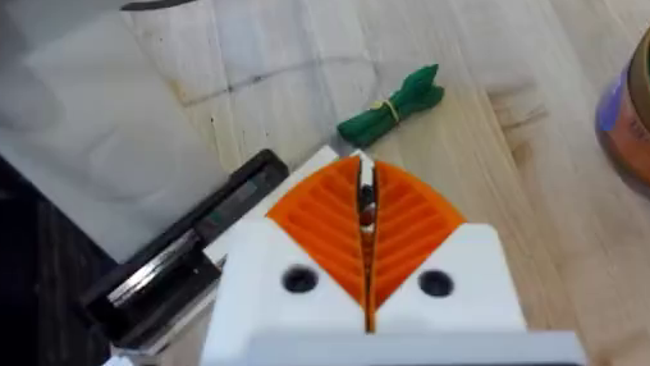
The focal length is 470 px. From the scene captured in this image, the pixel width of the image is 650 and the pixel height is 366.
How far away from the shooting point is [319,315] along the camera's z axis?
10.8 centimetres

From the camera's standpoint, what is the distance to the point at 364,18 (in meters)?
0.455

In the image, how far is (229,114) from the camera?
442 millimetres

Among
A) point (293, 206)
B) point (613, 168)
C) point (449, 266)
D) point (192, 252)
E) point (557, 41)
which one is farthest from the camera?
point (557, 41)

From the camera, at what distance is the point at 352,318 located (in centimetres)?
10.7

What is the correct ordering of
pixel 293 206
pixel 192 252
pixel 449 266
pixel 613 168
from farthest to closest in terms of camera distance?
pixel 613 168 > pixel 192 252 > pixel 293 206 > pixel 449 266

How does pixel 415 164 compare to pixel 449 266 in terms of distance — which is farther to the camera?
pixel 415 164

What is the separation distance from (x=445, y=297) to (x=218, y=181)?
0.120 metres

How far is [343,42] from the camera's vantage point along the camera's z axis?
1.475ft

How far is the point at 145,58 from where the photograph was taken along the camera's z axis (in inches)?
6.77

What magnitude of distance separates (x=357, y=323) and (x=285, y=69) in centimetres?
37.3

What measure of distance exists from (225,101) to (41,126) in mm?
292

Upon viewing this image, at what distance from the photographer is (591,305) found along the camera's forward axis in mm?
351

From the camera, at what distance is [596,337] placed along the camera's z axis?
0.344 meters

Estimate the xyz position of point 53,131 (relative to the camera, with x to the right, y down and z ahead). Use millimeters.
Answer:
(-91, -18, 163)

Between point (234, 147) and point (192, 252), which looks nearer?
point (192, 252)

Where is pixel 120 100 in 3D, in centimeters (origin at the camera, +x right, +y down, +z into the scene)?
(-7.3, -3.0, 17.2)

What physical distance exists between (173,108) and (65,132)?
0.121 ft

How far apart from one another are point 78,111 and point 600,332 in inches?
14.51

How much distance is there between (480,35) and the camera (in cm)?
43.3

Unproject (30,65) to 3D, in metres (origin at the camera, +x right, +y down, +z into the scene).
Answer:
(-0.093, -0.037, 0.152)

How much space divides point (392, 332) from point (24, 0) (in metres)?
0.143
